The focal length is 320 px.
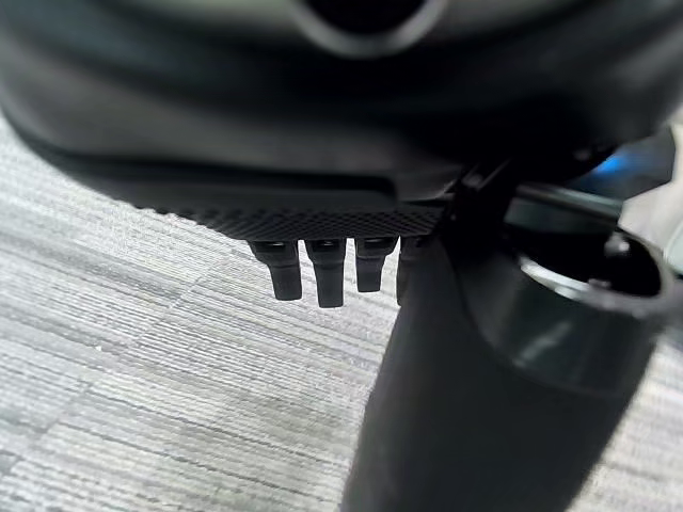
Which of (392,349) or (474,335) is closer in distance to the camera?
(474,335)

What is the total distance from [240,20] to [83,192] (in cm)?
34.1

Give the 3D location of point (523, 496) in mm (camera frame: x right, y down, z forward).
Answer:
(32, 45, 63)

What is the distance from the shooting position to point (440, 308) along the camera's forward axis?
61mm

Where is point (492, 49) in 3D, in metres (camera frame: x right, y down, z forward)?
(0.017, -0.027, 0.040)

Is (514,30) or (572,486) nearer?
(514,30)

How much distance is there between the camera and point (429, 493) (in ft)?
0.23

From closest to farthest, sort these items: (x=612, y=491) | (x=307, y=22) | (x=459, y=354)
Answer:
(x=307, y=22), (x=459, y=354), (x=612, y=491)

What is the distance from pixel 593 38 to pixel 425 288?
0.04 metres

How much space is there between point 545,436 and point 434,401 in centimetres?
1.9

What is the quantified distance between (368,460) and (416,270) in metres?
0.05

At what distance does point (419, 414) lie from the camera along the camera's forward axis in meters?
0.07

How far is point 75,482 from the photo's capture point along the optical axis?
14.7cm

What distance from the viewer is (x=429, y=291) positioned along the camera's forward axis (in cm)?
6.4

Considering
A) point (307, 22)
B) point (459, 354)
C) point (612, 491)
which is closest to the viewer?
point (307, 22)

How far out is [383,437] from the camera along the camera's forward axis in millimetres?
76

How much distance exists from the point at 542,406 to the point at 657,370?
0.47m

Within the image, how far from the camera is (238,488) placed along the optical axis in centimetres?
16.7

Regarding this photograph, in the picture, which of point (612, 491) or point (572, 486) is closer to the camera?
point (572, 486)

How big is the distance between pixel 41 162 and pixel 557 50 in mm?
409

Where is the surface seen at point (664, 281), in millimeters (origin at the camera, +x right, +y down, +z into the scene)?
(51, 2, 53)

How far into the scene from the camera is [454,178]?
0.06m

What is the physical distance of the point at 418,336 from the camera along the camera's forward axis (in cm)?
6.6
